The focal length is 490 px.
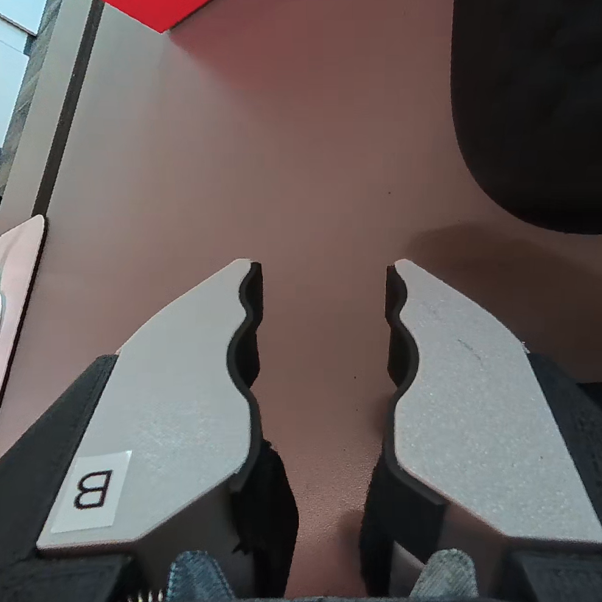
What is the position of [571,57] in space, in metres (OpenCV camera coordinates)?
(0.067, -0.060, 0.118)

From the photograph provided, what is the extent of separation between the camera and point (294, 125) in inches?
8.90

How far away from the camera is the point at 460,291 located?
14.4cm

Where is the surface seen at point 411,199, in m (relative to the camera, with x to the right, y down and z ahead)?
(0.039, -0.035, 0.166)

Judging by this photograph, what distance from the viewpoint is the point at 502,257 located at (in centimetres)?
13.7

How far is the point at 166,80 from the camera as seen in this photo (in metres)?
0.348

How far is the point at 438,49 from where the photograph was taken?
0.175 meters

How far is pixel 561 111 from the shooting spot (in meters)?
0.117

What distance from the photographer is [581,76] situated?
4.52 inches

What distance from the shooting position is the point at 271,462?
17.6cm

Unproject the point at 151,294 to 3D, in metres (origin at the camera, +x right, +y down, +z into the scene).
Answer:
(-0.083, -0.004, 0.282)

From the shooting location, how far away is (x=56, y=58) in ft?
2.008
